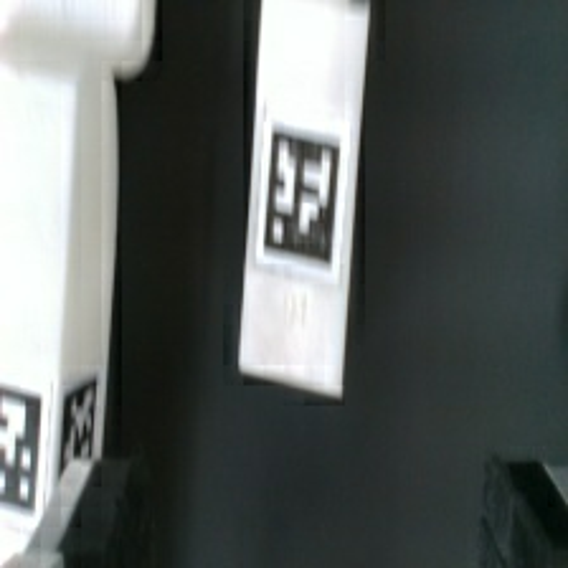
**Question:** How far from the camera would you say the spot at pixel 554,335 is, in mm? Roughly is fine. Leave out the unit.
**Answer:** 142

**Question:** By what amount is the spot at pixel 193,538 deeper than the spot at pixel 51,432, in mm? Roughly is fine. Leave out the unit.
**Answer:** 28

**Question:** Depth to the spot at pixel 546,257, please. (Unit: mm) Roughly is fine. Leave out the unit.
**Answer:** 141

**Question:** Which is farther out, the spot at pixel 219,414 or the spot at pixel 16,214?
**Answer:** spot at pixel 219,414

**Question:** the depth at the spot at pixel 183,262, in mm? Roughly is fine. Leave out the unit.
**Answer:** 147

**Question:** Straight-line distance, the spot at pixel 219,414 to the spot at pixel 554,335, in mm? Roughly is fine. Leave out the unit.
**Answer:** 120

